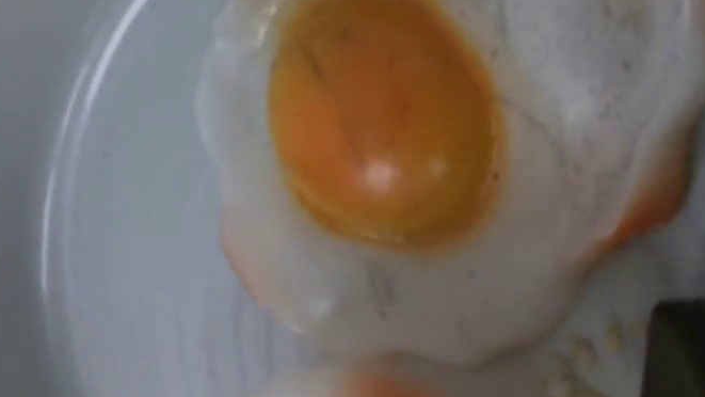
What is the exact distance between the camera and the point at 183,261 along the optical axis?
6.92 inches

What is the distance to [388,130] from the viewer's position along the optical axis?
13.5 cm

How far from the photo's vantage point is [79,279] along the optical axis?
0.190m

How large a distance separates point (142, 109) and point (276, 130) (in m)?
0.034

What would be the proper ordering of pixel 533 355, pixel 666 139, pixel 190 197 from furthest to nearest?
pixel 190 197, pixel 533 355, pixel 666 139

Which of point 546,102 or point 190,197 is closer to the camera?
point 546,102

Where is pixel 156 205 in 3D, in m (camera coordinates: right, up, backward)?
(-0.036, -0.001, -0.176)

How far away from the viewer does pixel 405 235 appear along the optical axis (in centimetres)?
14.1

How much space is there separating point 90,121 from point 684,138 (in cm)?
10.6

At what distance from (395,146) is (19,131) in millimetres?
81

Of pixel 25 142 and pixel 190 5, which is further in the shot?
pixel 25 142

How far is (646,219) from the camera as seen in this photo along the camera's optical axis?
12.4 centimetres

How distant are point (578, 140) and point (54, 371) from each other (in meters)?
0.123

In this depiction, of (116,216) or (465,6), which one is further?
(116,216)

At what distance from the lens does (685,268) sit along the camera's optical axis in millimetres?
128

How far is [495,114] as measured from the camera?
130mm

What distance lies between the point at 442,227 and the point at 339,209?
0.016 m

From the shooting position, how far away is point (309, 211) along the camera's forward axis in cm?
15.0

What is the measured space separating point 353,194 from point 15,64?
2.76 inches

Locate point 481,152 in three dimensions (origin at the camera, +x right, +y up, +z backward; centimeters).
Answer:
(1.7, 0.6, -13.1)

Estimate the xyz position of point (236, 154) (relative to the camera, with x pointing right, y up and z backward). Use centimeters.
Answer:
(-1.9, 0.7, -15.7)

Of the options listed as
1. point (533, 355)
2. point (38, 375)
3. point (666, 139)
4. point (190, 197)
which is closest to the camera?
point (666, 139)

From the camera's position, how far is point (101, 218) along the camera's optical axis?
0.602 ft
